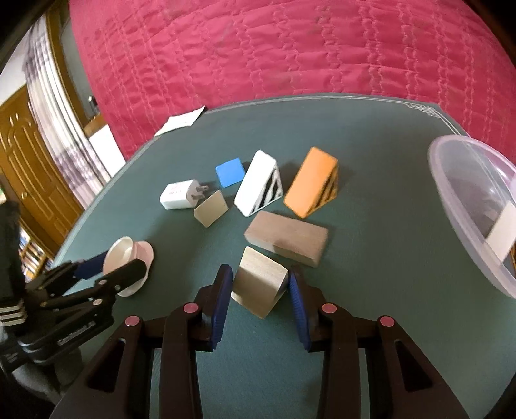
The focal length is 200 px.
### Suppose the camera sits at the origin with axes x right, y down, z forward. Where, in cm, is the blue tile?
[-3.3, -5.3, 22.1]

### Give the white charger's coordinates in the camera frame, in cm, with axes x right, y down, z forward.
[-8.8, -2.5, 20.3]

